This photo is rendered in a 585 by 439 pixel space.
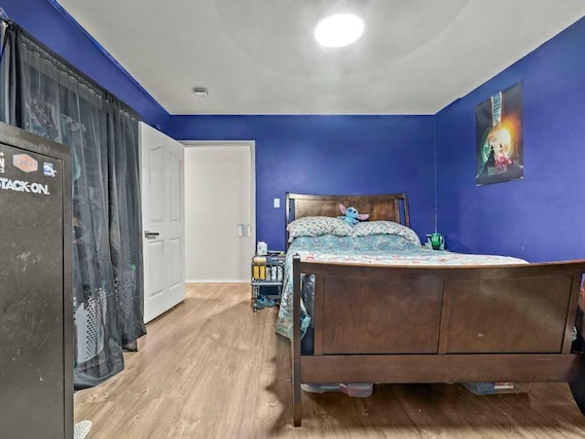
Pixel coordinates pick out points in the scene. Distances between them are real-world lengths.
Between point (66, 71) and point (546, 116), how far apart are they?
3422 mm

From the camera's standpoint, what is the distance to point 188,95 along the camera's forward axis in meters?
3.06

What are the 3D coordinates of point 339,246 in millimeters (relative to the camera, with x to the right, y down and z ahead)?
(506, 288, 3082)

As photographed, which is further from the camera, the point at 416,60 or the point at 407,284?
the point at 416,60

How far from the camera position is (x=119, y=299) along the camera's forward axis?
220cm

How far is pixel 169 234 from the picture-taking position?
3.08 m

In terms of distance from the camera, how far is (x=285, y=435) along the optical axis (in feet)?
4.49

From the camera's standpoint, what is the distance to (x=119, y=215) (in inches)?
86.9

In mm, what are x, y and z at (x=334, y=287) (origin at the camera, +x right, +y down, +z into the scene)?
(209, 339, 1431)

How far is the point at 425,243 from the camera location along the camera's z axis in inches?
149

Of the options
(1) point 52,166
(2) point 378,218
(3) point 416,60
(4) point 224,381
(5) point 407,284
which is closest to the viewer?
(1) point 52,166

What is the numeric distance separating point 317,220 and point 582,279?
2.20m

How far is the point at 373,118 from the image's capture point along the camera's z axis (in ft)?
12.3

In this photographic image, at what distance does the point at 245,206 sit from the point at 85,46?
276 cm

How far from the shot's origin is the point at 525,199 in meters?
2.45

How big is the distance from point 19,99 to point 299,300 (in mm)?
1754

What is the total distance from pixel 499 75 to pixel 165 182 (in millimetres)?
3429

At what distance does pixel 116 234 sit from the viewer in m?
2.14

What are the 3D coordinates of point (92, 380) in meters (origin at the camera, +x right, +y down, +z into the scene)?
(-1.25, 1.01, 1.76)

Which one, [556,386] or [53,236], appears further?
[556,386]

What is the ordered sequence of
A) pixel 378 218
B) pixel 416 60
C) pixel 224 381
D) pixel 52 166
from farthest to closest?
pixel 378 218, pixel 416 60, pixel 224 381, pixel 52 166

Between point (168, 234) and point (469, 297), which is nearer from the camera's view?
point (469, 297)

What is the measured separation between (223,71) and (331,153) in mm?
1701
